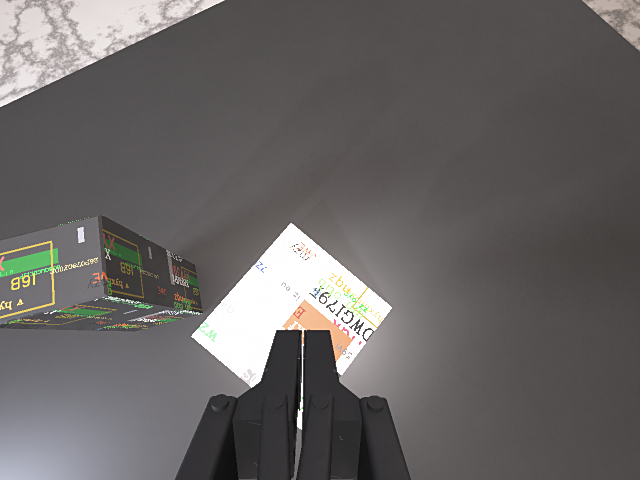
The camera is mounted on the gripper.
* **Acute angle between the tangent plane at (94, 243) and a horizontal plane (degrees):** 1
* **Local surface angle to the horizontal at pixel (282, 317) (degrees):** 10
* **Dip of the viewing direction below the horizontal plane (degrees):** 74
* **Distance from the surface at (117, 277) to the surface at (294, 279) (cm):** 9
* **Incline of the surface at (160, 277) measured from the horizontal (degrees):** 90
